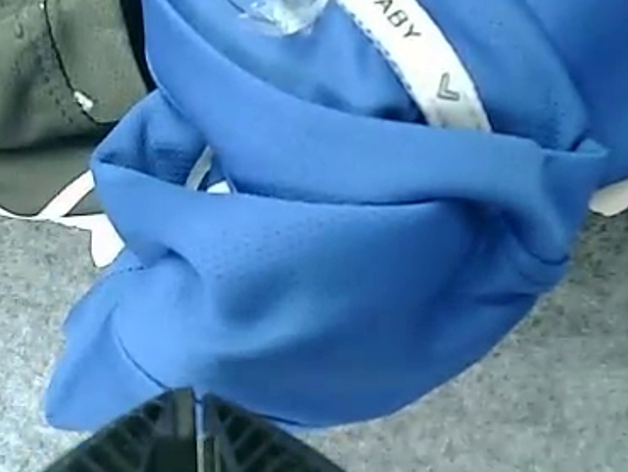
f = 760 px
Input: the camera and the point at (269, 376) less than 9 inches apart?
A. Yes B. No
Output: A. Yes
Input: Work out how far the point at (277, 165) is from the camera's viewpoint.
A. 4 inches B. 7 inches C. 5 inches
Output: C. 5 inches
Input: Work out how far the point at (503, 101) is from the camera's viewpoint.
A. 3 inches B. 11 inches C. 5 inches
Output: C. 5 inches
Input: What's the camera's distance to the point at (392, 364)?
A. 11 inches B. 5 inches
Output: B. 5 inches
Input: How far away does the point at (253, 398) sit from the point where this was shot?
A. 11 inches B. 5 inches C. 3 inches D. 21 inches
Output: B. 5 inches
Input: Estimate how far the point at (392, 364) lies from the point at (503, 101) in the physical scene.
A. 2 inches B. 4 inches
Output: A. 2 inches
